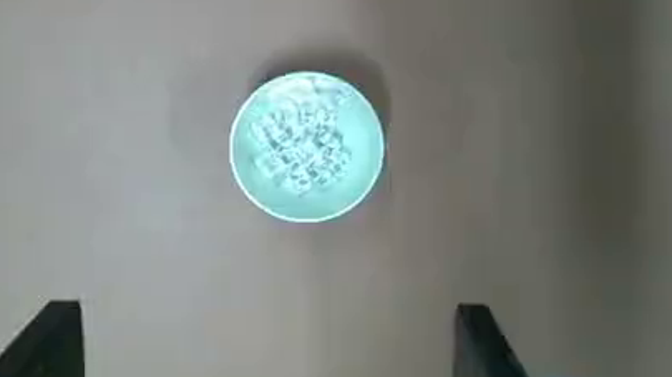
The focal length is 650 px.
Give the straight-line distance between the small teal bowl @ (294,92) and the tool tip. Report lengths in cm.
43.7
